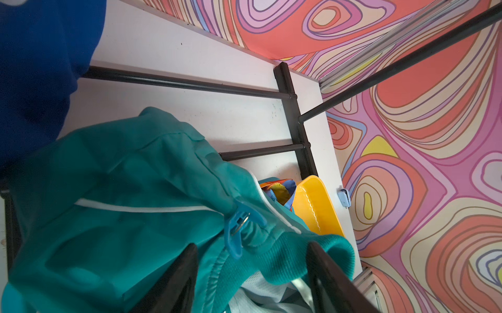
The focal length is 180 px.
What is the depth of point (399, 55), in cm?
60.3
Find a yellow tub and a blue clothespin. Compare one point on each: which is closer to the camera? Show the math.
Yellow tub: pixel (312, 205), depth ≈ 53.4 cm
Blue clothespin: pixel (344, 196), depth ≈ 63.0 cm
Comparison: 53.4 < 63.0
Closer: yellow tub
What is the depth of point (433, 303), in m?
0.517
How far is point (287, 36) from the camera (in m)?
0.564
